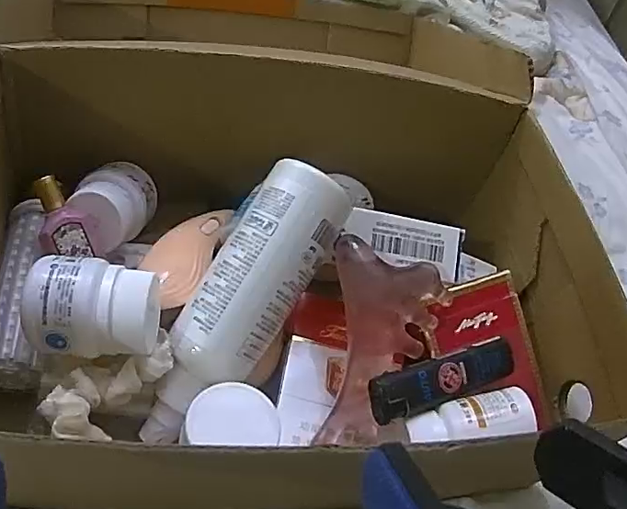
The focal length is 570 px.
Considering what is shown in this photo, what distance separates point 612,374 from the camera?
227 millimetres

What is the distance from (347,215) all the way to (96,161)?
13.4cm

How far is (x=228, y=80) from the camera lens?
0.256m

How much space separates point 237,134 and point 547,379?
201mm

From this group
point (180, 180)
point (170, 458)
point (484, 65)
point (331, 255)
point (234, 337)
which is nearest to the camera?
point (170, 458)

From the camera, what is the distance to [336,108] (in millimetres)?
279

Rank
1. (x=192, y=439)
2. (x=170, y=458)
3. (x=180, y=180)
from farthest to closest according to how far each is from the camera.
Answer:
(x=180, y=180) > (x=192, y=439) > (x=170, y=458)

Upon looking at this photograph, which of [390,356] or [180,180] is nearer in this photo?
[390,356]

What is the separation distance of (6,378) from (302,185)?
143 millimetres

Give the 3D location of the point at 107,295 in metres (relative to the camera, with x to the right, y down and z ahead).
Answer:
(-0.073, 0.014, 0.192)

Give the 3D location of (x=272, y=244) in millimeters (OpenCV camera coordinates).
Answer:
(-16, -4, 218)

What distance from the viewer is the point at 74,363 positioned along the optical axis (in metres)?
0.198

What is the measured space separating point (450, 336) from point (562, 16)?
577mm

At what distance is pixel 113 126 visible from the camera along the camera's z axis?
0.261m

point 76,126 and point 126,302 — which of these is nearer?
point 126,302

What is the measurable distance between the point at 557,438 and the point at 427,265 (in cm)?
14.3

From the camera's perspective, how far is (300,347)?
0.247m

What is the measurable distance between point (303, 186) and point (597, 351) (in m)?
0.154

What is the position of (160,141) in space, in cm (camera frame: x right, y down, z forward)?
(-7.5, -5.8, 27.4)

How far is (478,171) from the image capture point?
32.6 centimetres

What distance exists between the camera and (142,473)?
151 mm

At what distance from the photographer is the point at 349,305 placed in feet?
0.792
